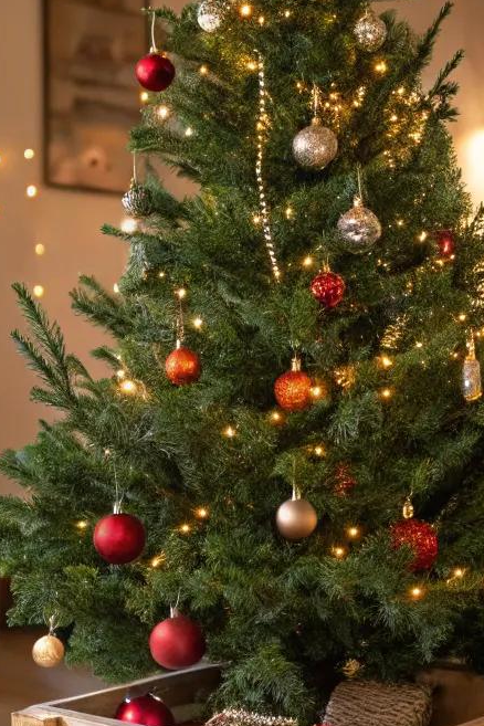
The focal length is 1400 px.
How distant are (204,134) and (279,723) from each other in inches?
29.1

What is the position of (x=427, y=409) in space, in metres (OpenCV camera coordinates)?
(0.22, 0.06, 1.71)

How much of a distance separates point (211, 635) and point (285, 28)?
788mm

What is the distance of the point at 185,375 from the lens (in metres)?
1.67

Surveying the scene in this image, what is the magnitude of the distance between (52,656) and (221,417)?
36cm

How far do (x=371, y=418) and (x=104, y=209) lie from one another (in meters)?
3.01

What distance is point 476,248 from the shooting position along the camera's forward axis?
6.08 feet

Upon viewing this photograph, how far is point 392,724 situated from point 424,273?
21.7 inches

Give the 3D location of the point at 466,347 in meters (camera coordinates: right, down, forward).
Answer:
(0.28, -0.02, 1.74)

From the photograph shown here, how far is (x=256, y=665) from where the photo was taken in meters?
1.61

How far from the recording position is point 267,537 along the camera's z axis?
1726 mm

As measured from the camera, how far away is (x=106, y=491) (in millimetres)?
1805

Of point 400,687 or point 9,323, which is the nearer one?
point 400,687

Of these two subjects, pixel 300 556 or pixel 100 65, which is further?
pixel 100 65

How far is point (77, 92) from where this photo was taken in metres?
4.41

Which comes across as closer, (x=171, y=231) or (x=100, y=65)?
(x=171, y=231)

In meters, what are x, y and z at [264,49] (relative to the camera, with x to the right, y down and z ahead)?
(0.03, -0.40, 1.80)

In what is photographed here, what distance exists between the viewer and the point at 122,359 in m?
1.83

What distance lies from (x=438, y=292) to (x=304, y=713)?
1.78 feet

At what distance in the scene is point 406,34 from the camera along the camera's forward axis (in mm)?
1882

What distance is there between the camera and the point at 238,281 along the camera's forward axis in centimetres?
173
